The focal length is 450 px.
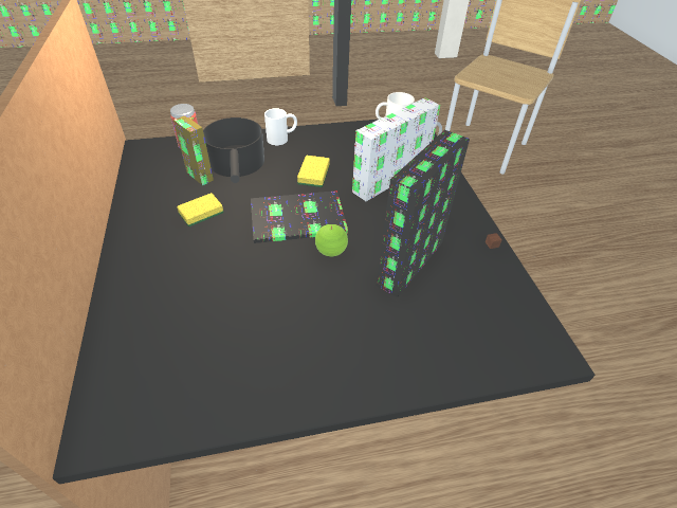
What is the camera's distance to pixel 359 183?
4.034 feet

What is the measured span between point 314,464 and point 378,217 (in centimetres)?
85.2

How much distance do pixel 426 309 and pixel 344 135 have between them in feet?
2.365

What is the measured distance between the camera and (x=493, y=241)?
111.3 centimetres

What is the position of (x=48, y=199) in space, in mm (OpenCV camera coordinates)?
(-542, -102, 848)

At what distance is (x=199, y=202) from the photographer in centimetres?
118.3

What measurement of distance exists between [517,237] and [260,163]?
147.0 centimetres

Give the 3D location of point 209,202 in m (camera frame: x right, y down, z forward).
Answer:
(-0.335, -0.134, 1.184)

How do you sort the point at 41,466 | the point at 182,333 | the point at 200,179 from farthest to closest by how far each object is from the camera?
1. the point at 200,179
2. the point at 182,333
3. the point at 41,466

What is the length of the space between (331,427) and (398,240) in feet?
1.222

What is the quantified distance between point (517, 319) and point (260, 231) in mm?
634

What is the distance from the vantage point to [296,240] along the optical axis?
3.715ft

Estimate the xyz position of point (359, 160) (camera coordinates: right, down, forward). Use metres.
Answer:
(0.054, -0.243, 1.181)

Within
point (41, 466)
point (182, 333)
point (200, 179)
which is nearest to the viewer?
point (41, 466)

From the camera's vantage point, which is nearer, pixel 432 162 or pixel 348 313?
pixel 432 162

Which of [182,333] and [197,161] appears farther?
[197,161]

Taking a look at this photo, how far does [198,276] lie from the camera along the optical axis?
41.01 inches

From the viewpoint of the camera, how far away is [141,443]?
777 millimetres

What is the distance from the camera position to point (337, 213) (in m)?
1.191

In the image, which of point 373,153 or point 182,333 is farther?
point 373,153

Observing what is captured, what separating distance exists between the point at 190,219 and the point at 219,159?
0.220 m

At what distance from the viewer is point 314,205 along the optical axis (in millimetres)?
1209

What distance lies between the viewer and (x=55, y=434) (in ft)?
2.505
